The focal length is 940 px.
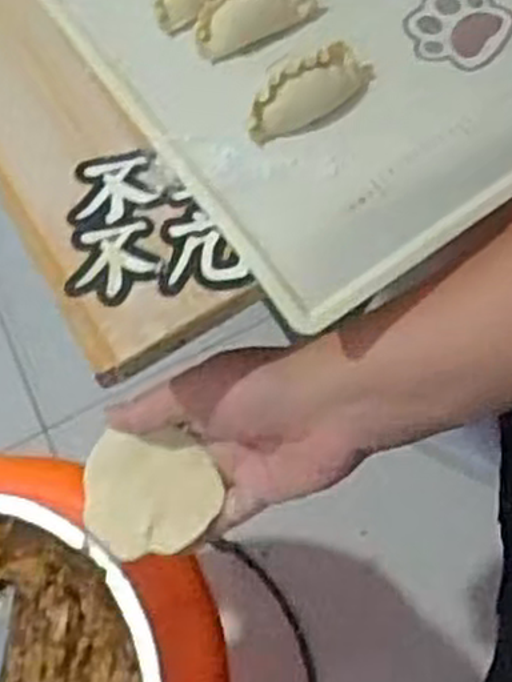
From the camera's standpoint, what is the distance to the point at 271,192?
1.294ft

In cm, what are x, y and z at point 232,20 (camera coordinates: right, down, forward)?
(-1.1, -14.6, 42.0)

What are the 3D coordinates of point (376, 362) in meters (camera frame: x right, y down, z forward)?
(0.052, 0.009, 0.404)

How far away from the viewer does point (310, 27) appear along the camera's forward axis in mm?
428

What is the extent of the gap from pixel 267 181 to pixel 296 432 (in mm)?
109

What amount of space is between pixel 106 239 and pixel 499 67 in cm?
18.9

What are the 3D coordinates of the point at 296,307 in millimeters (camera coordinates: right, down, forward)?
(17, -14, 379)

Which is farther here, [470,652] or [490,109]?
[470,652]

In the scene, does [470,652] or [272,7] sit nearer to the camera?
[272,7]

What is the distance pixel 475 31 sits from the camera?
0.416 m

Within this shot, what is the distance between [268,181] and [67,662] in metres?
0.287

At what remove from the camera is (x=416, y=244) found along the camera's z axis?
386mm

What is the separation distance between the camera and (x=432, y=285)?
1.307 feet

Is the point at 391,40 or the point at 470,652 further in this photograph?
the point at 470,652

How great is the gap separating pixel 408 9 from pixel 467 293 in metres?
0.142

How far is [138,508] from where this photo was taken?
49.3 centimetres

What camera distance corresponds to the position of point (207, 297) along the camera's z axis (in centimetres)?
38.1

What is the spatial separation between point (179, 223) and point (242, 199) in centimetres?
2.8

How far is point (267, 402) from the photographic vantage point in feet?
1.369

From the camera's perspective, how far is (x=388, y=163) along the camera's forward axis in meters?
0.390

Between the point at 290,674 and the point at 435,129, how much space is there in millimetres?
583
